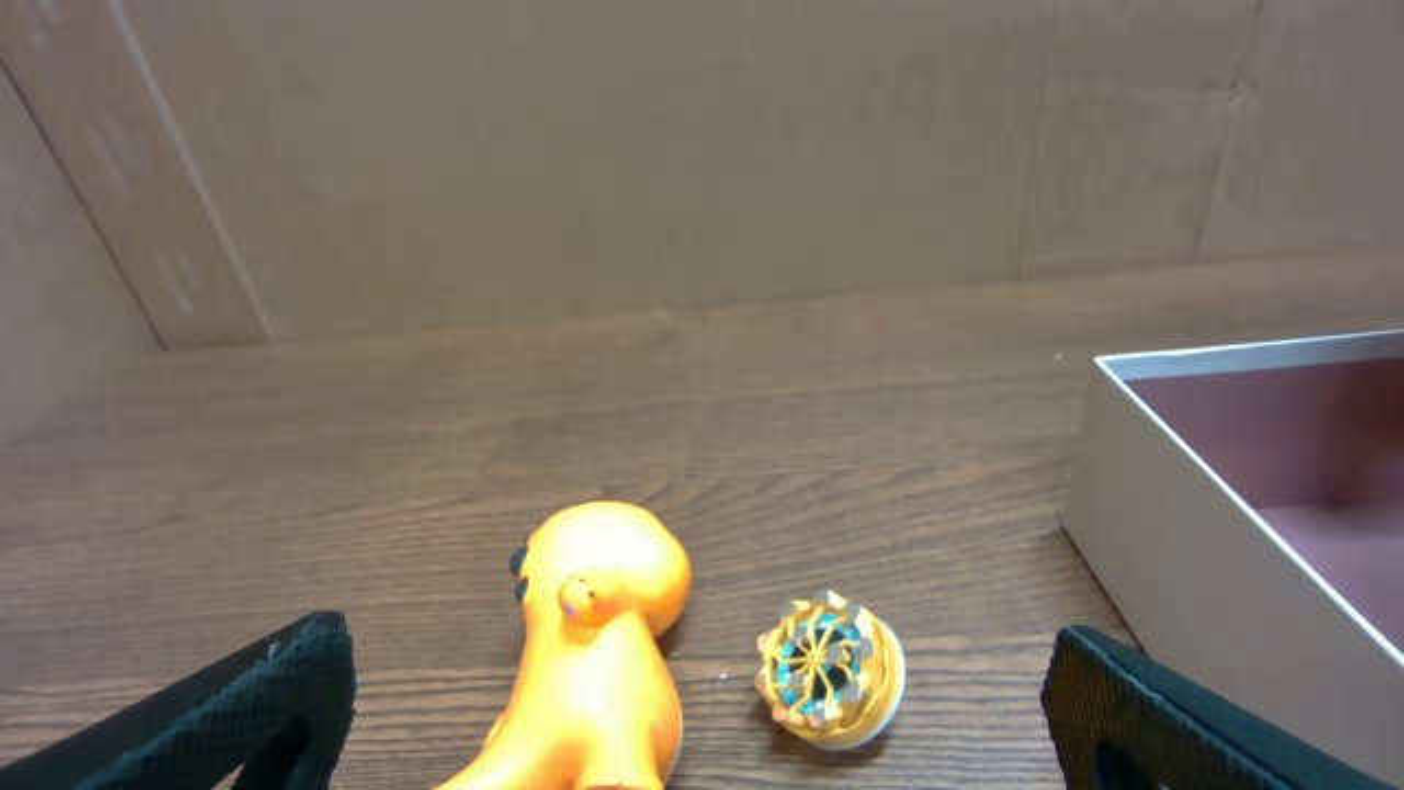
### Someone meant to say 'the left one' of the orange dinosaur toy at <586, 731> and the small round gold toy at <830, 679>, as the camera sees them, but said 'the right one' by mistake. Which did they intend, the small round gold toy at <830, 679> or the orange dinosaur toy at <586, 731>?
The orange dinosaur toy

### In a horizontally flipped copy of this photo, which side would the small round gold toy at <830, 679> be on compared with the orange dinosaur toy at <586, 731>, right or left?
Left

